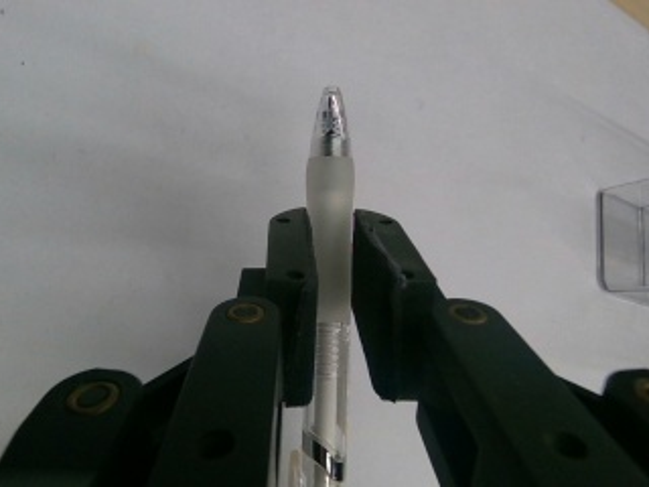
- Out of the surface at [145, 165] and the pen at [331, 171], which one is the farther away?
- the surface at [145, 165]
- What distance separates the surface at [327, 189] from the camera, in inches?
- 4 inches
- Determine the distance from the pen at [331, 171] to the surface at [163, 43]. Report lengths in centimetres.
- 9 centimetres
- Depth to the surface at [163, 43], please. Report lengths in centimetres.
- 14 centimetres
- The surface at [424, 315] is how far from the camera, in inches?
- 3 inches
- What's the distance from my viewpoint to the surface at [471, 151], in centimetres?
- 21 centimetres
